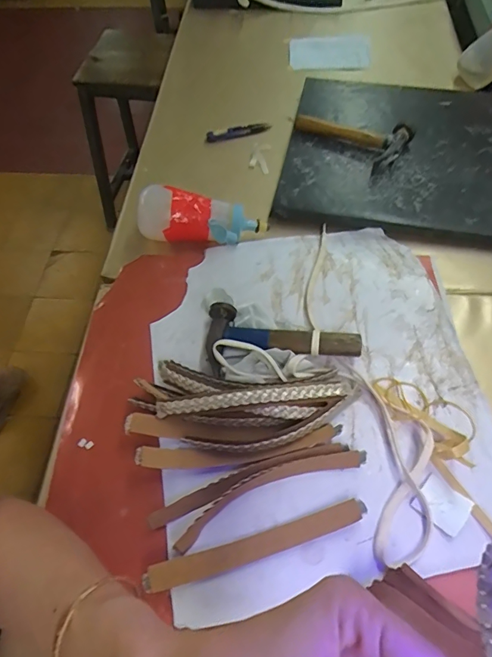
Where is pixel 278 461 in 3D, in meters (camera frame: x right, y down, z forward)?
(0.029, 0.120, 0.390)

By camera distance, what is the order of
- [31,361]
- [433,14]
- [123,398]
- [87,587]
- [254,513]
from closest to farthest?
1. [87,587]
2. [254,513]
3. [123,398]
4. [433,14]
5. [31,361]

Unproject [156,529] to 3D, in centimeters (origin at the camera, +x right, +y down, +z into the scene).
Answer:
(-7.8, 17.4, 37.4)

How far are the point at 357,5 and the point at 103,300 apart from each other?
0.805 meters

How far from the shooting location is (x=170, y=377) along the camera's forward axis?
1.430 feet

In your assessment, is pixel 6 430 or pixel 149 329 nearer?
pixel 149 329

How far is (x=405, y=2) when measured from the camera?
0.852 metres

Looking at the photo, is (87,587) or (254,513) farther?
(254,513)

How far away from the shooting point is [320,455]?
39.2 centimetres

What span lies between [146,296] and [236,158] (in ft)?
0.932

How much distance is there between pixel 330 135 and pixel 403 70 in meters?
0.257

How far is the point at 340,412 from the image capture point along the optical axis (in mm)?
422

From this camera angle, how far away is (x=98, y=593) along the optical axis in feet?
0.711

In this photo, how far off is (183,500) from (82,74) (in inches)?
48.32

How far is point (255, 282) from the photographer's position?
50.2 cm

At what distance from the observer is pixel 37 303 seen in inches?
54.38

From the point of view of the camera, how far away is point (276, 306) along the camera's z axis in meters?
0.490

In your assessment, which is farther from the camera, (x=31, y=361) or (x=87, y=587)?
(x=31, y=361)

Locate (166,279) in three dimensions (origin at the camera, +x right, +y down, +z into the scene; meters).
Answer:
(-0.095, -0.058, 0.513)

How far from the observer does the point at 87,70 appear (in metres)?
1.198

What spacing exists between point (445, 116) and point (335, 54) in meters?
0.255

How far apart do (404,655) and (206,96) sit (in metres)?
0.743

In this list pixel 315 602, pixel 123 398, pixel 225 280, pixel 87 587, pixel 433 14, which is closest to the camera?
pixel 315 602
